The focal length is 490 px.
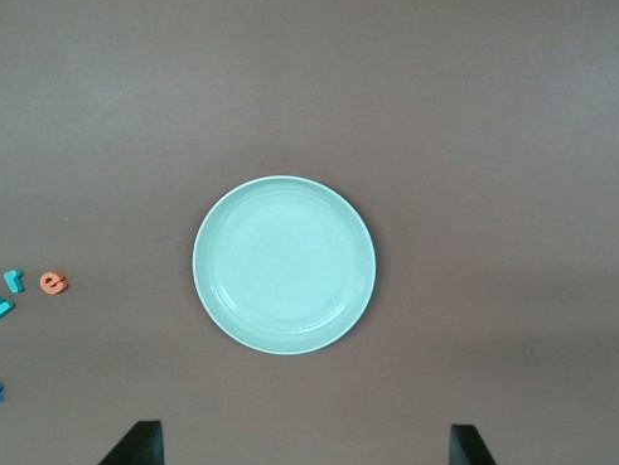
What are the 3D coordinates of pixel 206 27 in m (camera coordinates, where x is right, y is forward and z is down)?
(-0.107, 0.530, -0.215)

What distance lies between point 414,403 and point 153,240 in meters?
0.359

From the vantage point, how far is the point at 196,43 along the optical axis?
0.533 meters

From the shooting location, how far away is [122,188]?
563 mm

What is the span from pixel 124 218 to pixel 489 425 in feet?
1.612

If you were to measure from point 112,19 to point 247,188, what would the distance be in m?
0.228

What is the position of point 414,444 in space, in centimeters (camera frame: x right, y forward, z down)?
(12.7, 57.2, 25.8)

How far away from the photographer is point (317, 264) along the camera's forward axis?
0.546 m

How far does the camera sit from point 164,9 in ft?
1.743

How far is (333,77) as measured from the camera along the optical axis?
52.3cm

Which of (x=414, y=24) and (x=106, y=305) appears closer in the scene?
(x=414, y=24)

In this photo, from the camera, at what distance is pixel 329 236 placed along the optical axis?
53.9cm

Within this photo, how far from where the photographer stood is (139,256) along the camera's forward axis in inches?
22.56

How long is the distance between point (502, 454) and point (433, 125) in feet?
1.312

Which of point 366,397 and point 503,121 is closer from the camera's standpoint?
point 503,121

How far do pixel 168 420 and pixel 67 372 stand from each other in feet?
0.443

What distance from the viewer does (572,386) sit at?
0.542 m

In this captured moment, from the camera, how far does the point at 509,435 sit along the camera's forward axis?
0.558 m

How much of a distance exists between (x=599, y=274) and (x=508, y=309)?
0.108 m

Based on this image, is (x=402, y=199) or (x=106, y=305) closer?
(x=402, y=199)

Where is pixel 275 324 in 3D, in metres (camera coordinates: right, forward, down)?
(-0.038, 0.559, 0.106)
